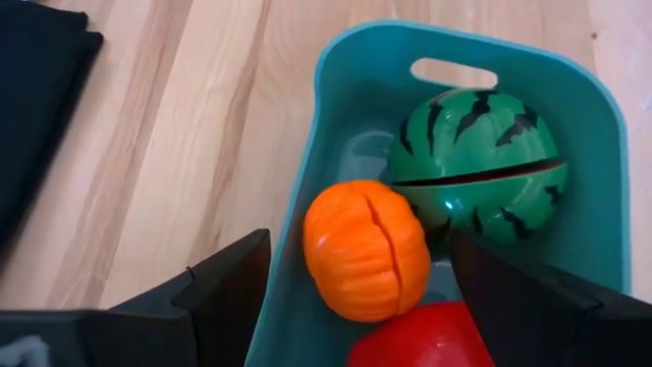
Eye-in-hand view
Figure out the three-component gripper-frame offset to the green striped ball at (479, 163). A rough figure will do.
38 mm to the right; 25 mm up; 6 mm forward.
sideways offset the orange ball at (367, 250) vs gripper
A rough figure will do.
2 mm to the right.
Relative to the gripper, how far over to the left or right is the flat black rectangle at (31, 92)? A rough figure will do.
161 mm to the left.
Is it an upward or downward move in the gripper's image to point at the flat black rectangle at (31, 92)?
Up.
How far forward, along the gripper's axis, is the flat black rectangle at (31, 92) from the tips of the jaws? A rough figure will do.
75 mm.
